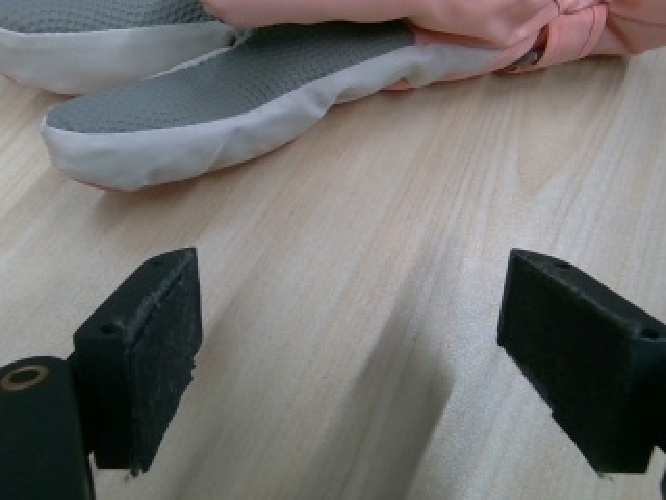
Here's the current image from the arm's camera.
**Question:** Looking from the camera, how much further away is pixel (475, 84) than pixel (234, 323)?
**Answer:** 1.8 inches

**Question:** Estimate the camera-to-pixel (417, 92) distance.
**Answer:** 6.1 inches

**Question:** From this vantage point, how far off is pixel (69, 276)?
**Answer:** 4.4 inches

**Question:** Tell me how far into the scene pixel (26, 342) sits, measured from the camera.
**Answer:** 4.2 inches

